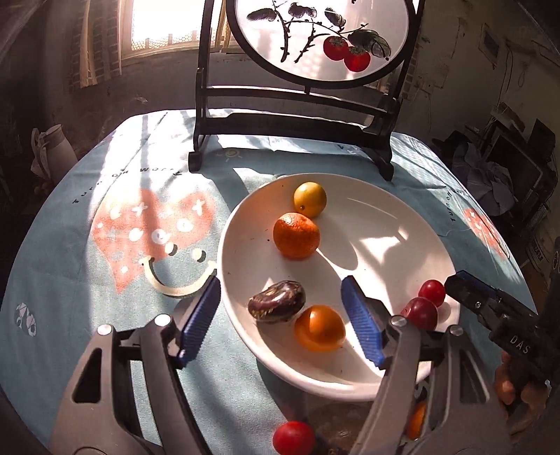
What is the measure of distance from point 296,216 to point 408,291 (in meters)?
0.147

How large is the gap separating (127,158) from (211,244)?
23.7cm

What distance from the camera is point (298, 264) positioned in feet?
0.665

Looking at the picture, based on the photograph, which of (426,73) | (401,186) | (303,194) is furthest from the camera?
(426,73)

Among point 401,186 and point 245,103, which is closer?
point 401,186

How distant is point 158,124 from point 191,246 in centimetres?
35.6

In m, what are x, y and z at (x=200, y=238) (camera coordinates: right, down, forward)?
(-0.081, 0.017, 0.209)

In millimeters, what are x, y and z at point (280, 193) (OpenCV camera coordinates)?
(0, -32, 244)

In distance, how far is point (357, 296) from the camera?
9.2cm

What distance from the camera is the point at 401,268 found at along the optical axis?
0.215m

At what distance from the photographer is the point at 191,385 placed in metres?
0.114

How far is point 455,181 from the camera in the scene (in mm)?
405

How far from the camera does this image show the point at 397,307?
0.588 feet

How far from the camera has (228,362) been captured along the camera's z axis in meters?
0.136

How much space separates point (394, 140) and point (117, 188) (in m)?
0.633

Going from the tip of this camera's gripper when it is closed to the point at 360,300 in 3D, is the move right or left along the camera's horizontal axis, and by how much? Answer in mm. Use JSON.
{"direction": "right", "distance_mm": 37}

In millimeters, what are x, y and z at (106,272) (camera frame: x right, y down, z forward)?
(-168, 49, 153)

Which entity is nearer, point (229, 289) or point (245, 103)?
point (229, 289)

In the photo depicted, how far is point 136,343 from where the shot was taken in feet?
0.198

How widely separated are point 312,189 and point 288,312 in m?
0.137

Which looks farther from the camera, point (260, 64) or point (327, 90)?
point (327, 90)

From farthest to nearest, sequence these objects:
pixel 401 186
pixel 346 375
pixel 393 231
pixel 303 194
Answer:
pixel 401 186 > pixel 393 231 > pixel 303 194 > pixel 346 375

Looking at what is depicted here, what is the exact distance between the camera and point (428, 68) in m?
0.714

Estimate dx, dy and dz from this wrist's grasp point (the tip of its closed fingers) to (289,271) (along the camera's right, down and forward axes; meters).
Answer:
(0.009, 0.011, 0.065)

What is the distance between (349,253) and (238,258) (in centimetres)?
11.7

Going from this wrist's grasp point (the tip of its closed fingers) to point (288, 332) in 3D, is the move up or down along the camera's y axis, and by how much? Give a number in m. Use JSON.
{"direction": "down", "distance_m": 0.051}

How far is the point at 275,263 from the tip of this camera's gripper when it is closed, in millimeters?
70
